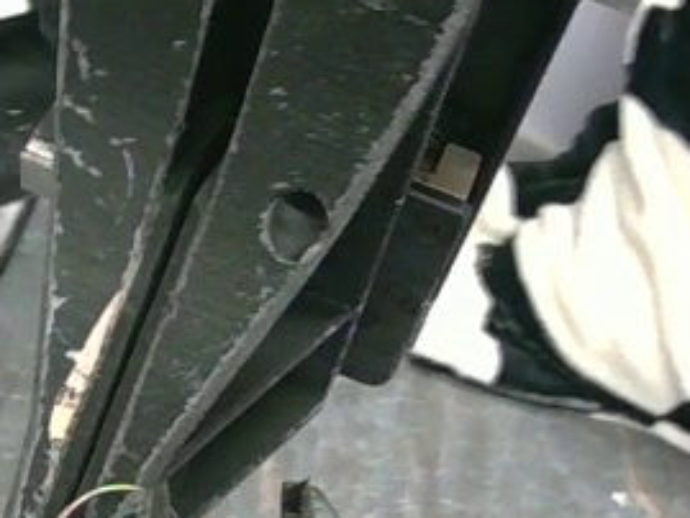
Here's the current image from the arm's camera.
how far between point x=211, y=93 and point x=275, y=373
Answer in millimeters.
48 mm
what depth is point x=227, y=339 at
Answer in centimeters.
14.4 cm
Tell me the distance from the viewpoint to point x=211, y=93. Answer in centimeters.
14.3 cm
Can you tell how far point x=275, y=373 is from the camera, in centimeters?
17.1 cm
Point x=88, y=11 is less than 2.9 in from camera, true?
no
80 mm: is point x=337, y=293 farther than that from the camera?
yes
